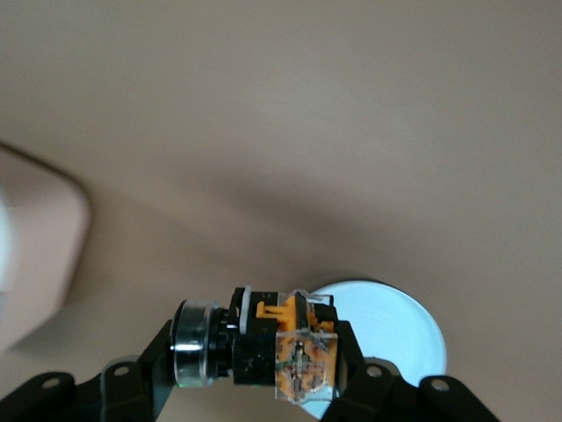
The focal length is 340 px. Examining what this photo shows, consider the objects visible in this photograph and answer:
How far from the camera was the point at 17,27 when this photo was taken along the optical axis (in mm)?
364

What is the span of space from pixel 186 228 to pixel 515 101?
36.6cm

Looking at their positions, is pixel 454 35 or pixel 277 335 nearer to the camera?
pixel 277 335

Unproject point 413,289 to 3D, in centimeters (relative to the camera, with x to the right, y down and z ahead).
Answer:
(14.4, 8.6, 37.5)

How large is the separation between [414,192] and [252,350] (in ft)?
0.922

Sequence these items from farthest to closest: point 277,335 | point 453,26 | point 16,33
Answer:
point 16,33, point 453,26, point 277,335

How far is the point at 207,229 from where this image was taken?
0.385 m

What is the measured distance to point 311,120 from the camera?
1.158 feet

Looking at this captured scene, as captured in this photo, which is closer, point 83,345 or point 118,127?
point 118,127

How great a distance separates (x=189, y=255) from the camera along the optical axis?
393 millimetres

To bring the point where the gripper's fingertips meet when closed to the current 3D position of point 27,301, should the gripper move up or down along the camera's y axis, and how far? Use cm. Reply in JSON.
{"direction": "down", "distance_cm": 3.1}

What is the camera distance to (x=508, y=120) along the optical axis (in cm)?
33.5

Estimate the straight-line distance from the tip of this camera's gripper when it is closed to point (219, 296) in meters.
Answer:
0.246

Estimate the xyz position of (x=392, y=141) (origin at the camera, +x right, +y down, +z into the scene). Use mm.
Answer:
(112, -72, 349)

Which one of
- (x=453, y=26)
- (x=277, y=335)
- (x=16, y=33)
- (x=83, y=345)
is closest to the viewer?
(x=277, y=335)

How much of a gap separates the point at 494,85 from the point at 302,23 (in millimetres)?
199

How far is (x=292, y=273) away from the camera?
0.385 meters

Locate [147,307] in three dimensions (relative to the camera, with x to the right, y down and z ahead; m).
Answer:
(-0.165, 0.115, 0.410)

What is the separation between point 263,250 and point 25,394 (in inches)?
11.35

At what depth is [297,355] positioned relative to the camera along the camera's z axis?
13.1cm

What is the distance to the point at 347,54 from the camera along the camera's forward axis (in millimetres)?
338

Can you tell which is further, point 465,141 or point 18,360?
point 18,360

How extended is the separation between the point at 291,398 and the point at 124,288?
0.337 m

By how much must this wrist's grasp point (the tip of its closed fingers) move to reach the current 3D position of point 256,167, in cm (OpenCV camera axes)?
(-1.8, -10.8, 20.3)

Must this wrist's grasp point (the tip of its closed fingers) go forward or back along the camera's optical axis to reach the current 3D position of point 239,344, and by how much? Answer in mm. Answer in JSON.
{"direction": "back", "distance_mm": 35}

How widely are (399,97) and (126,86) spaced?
0.288 metres

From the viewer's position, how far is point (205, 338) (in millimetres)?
132
